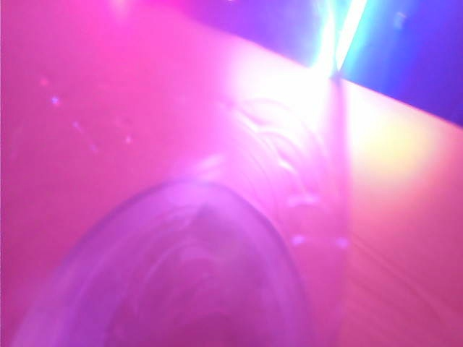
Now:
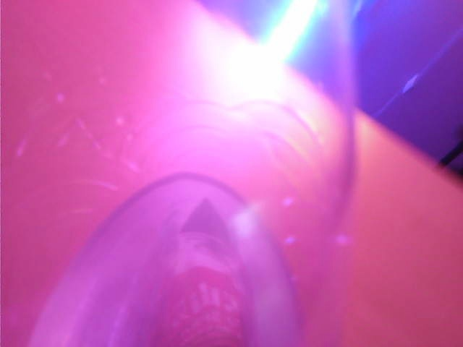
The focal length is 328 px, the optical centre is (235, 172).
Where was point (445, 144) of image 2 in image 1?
out of view
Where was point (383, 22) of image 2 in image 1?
[433, 34]
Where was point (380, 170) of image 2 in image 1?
[454, 162]
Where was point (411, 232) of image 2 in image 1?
out of view
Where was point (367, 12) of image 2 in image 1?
[414, 28]
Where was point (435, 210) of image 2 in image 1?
out of view
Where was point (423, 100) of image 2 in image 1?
out of view
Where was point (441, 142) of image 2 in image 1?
out of view
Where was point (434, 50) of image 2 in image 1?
out of view
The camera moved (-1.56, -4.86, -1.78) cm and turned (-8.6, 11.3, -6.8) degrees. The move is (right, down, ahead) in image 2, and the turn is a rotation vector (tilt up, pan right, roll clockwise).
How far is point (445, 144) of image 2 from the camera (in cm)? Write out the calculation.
In image 1: out of view, so can't triangulate
Estimated depth ≈ 156.0 cm
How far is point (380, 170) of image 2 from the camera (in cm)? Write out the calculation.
In image 1: (454, 162)
Lens distortion: small
Corrected for the turn = (454, 162) rotated by (8.6, -11.3, 6.8) degrees = (374, 136)
Parallax in y = 136 − 170 = -34 px
Pixels from centre = 136 − 172 = -36 px
Depth = (focal length × move down − pixels from centre × move ahead) / parallax = (328 × (-4.86) − (-36) × (-1.78)) / (-34) = (-1594.08 − 64.08) / (-34) = -1658.16 / (-34) = 48.8 cm
